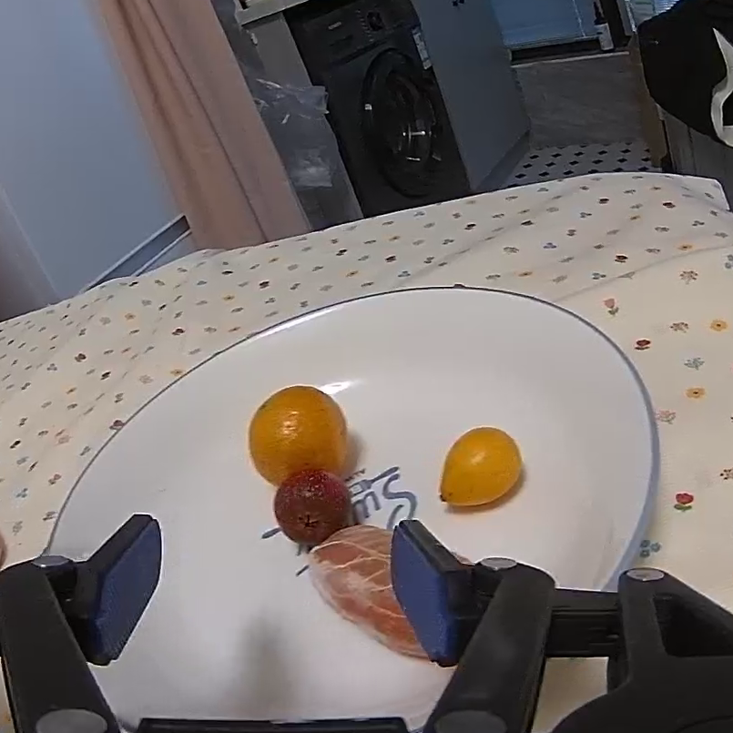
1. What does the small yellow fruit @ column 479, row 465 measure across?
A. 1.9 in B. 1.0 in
B.
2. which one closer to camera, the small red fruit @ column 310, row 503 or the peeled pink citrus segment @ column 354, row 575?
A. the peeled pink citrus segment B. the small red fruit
A.
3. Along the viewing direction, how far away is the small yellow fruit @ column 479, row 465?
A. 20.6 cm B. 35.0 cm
A.
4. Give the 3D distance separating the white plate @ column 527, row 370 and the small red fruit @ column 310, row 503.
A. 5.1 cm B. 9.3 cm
B.
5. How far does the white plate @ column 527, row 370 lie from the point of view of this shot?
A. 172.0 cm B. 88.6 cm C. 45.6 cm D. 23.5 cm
D.
